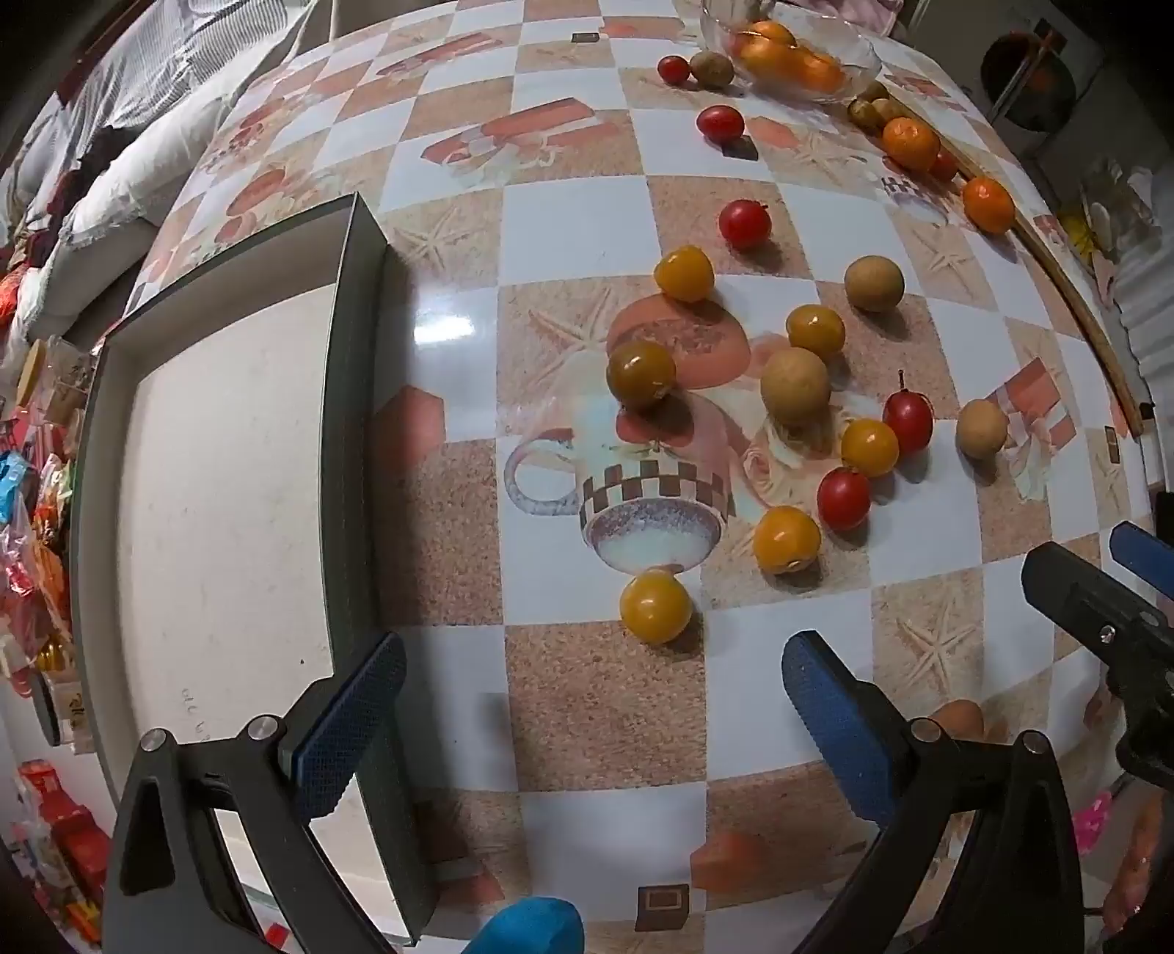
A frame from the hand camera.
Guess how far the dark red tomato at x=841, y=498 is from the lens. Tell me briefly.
Looks like 13.2 cm.
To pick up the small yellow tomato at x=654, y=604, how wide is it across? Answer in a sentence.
I'd estimate 2.2 cm.
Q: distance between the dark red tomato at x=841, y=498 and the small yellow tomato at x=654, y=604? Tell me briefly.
Just about 7.1 cm.
